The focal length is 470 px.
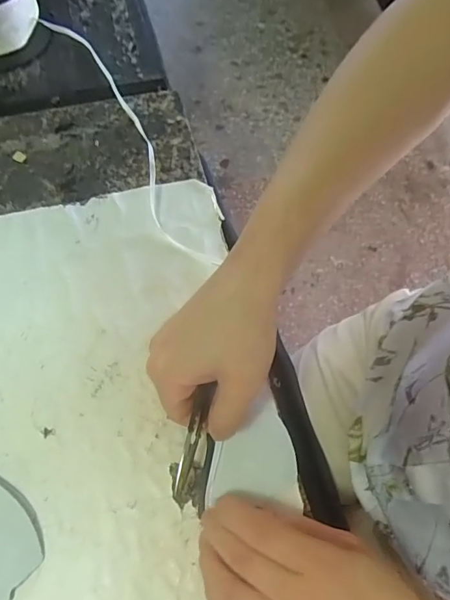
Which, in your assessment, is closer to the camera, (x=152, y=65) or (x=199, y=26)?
(x=152, y=65)

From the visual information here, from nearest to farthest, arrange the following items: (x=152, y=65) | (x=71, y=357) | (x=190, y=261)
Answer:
(x=71, y=357)
(x=190, y=261)
(x=152, y=65)

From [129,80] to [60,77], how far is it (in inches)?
2.37

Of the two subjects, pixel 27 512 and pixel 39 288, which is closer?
pixel 27 512

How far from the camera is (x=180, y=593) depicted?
0.852 feet

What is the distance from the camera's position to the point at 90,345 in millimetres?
318

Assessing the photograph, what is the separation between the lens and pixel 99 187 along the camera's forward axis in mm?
376

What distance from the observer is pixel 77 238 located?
1.159 ft

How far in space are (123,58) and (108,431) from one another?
335 mm

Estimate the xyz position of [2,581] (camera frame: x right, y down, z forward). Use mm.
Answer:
(-131, 166, 243)

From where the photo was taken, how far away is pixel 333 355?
0.49m

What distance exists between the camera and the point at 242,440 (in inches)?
12.07

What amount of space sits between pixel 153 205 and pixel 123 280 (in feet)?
0.22

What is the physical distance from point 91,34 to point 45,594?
46.2 centimetres

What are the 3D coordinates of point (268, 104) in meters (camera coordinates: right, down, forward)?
(0.122, -0.575, 1.541)

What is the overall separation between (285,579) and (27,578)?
154mm

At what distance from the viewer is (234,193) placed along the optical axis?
134.2 centimetres

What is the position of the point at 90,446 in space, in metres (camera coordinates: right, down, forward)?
(-0.089, 0.096, 0.288)

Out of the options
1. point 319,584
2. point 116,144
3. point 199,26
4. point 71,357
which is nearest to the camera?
point 319,584

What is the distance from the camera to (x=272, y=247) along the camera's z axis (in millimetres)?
261

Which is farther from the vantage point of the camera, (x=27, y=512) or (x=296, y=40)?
(x=296, y=40)

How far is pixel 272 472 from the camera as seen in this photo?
0.987ft

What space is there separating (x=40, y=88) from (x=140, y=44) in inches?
3.94
